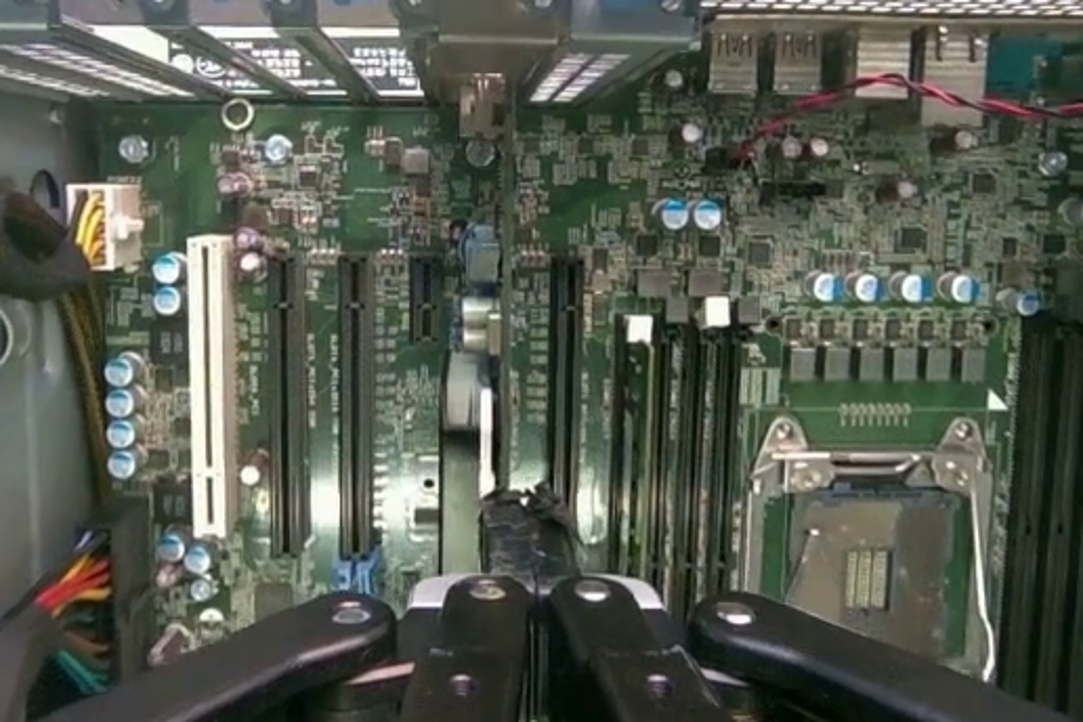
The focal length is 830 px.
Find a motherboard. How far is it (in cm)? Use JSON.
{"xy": [723, 341], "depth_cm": 24.3}
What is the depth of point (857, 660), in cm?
9.0
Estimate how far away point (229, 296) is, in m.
0.237
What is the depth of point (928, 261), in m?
0.246
